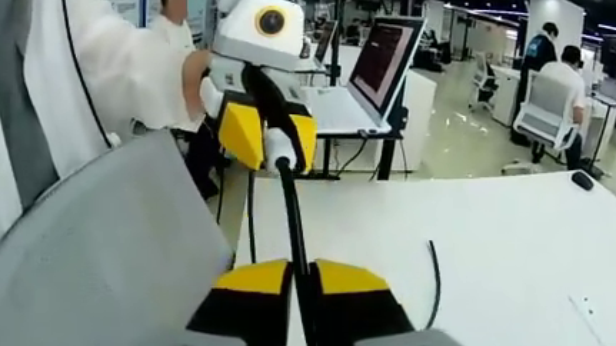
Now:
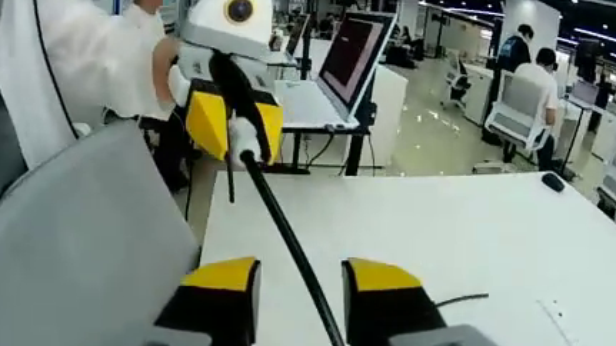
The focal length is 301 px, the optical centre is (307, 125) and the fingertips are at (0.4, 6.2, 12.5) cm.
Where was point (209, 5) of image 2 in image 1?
[240, 17]
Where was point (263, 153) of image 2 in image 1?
[299, 162]
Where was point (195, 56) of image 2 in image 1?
[226, 68]
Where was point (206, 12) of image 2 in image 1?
[237, 24]
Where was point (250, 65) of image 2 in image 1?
[283, 76]
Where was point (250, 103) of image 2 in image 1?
[284, 115]
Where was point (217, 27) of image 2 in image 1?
[249, 40]
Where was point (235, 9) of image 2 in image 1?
[266, 21]
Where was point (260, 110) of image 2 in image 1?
[295, 122]
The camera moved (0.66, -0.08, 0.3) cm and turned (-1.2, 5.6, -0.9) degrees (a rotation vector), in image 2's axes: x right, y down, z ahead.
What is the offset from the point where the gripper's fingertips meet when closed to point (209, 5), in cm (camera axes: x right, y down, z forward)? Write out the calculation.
Same point in image 1: (240, 17)
Lens distortion: too large to triangulate
Estimated depth ~ 24.0 cm
Right of the camera ~ -8.6 cm
Down from the camera ~ -10.6 cm
Offset = (right, down, depth) - fingertips = (-8.6, -10.6, 24.0) - (0.4, 6.2, 12.5) = (-9.0, -16.8, 11.5) cm
Would closing now pinch that exact spot? no
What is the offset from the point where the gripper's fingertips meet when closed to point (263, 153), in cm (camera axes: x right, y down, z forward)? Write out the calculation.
Same point in image 1: (299, 162)
Lens distortion: small
Without the rotation = (299, 162) rotated by (1.2, -5.6, 0.9) degrees = (269, 156)
Disparity in x = 269 - 263 = 6 px, too small to triangulate
Estimated depth ~ 20.5 cm
Right of the camera = (x - centre x) * depth / focal length = (263 - 307) * 20.5 / 301 = -3.0 cm
Down from the camera = (y - centre y) * depth / focal length = (153 - 125) * 20.5 / 301 = 1.9 cm
Offset = (right, down, depth) - fingertips = (-3.0, 1.9, 20.5) - (0.4, 6.2, 12.5) = (-3.4, -4.3, 8.0) cm
Would closing now pinch that exact spot? no
